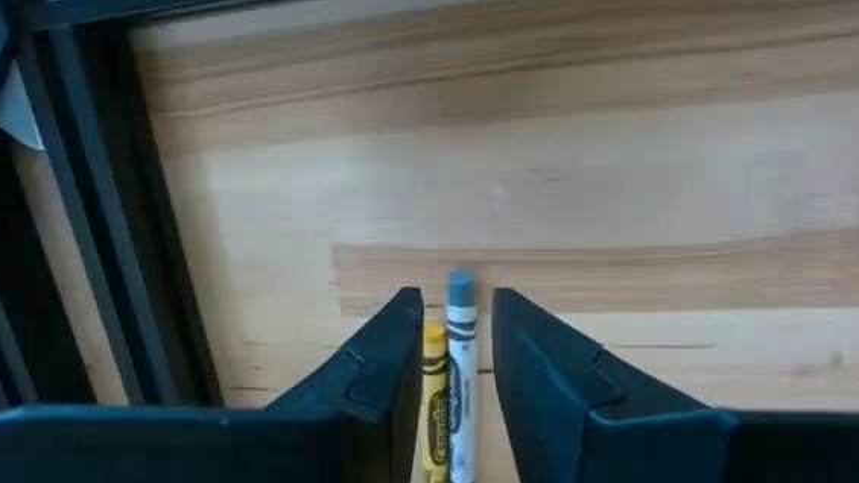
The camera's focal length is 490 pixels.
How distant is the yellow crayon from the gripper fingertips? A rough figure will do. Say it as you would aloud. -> four centimetres
